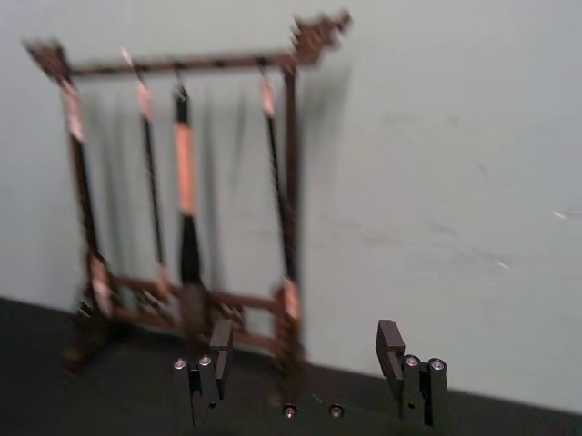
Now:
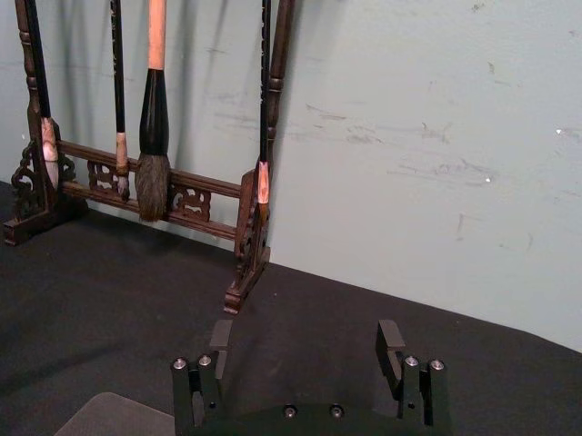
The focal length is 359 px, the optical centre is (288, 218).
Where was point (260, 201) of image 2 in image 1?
[288, 311]
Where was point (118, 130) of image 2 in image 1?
[158, 261]
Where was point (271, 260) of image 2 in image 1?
[309, 360]
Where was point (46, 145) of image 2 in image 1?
[96, 280]
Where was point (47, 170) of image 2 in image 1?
[99, 302]
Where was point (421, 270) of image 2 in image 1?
[458, 357]
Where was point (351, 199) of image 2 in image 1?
[376, 295]
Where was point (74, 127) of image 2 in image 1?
[118, 256]
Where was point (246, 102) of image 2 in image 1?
[267, 219]
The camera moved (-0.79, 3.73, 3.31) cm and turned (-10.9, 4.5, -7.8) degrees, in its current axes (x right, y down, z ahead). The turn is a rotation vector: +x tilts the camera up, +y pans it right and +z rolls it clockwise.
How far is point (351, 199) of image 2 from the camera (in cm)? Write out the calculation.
Same point in image 1: (376, 295)
Lens distortion: small
With the camera's turn undone = (376, 295) rotated by (10.9, -4.5, 7.8) degrees = (339, 234)
Parallax in y = 234 - 199 = 35 px
Pixels from centre = 234 - 218 = 16 px
Depth = (focal length · move down - pixels from centre · move ahead) / parallax = (359 · 3.73 - 16 · 3.31) / 35 = (1339.07 - 52.96) / 35 = 1286.11 / 35 = 36.7 cm
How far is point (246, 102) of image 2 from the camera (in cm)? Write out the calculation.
Same point in image 1: (267, 219)
Lens distortion: small
With the camera's turn undone = (267, 219) rotated by (10.9, -4.5, 7.8) degrees = (243, 145)
Parallax in y = 145 - 102 = 43 px
Pixels from centre = 145 - 218 = -73 px
Depth = (focal length · move down - pixels from centre · move ahead) / parallax = (359 · 3.73 - (-73) · 3.31) / 43 = (1339.07 - (-241.63)) / 43 = 1580.7 / 43 = 36.8 cm
